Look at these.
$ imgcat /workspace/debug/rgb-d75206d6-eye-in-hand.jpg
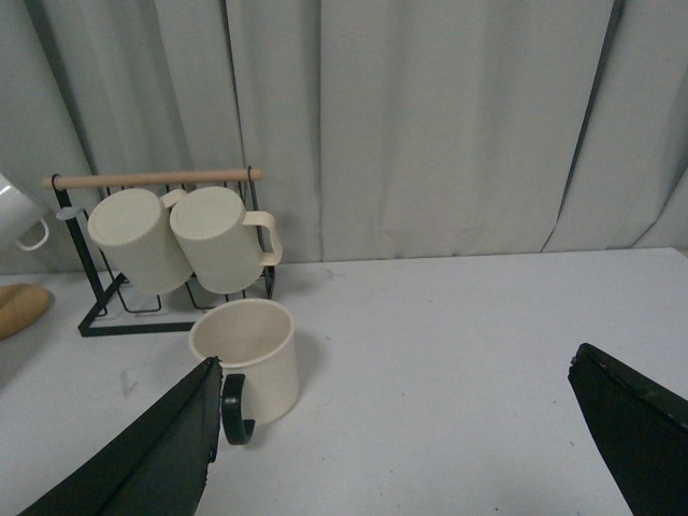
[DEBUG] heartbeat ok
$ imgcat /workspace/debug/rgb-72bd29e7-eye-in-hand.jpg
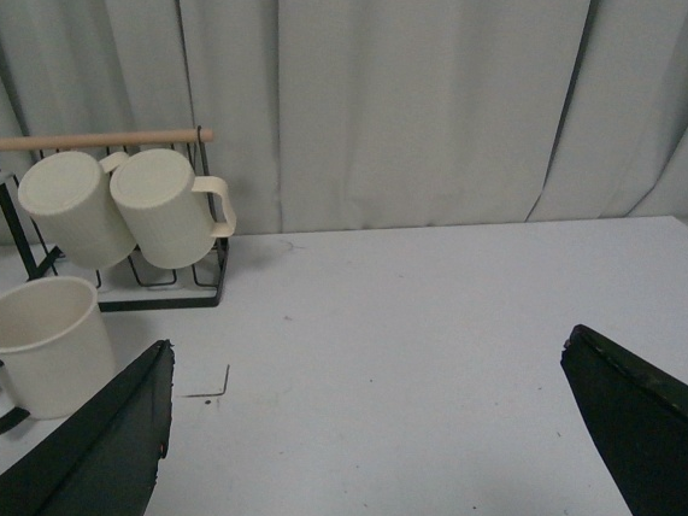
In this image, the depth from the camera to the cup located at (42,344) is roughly 350 mm.
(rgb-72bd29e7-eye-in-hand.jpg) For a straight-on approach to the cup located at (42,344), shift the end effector 205 mm to the left and 175 mm down.
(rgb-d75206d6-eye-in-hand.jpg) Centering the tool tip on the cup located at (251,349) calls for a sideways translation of 106 mm to the left.
